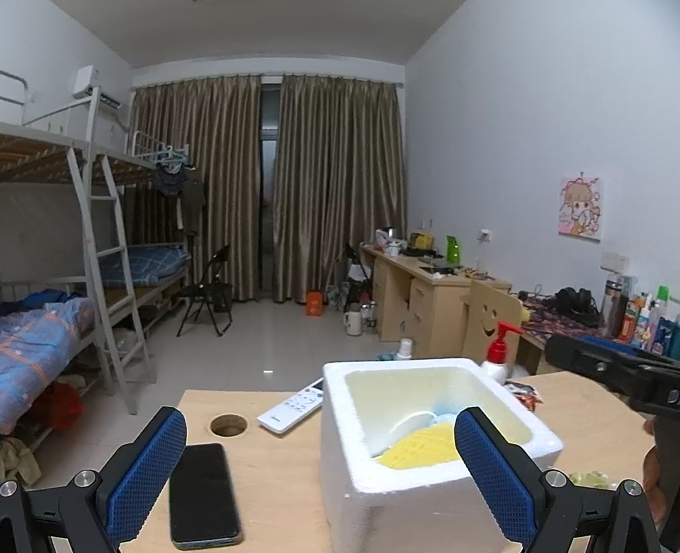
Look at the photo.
> Camera distance of pixel [343, 265]? Answer in m.
3.42 m
> Camera distance of pixel [281, 517]? Answer in m.
0.27 m
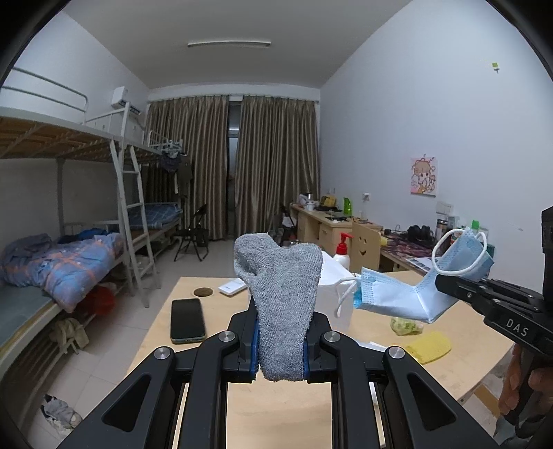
> Camera distance of pixel [396, 260]? Answer in m.
0.97 m
> Camera distance of pixel [297, 70]? Answer in m.
2.77 m
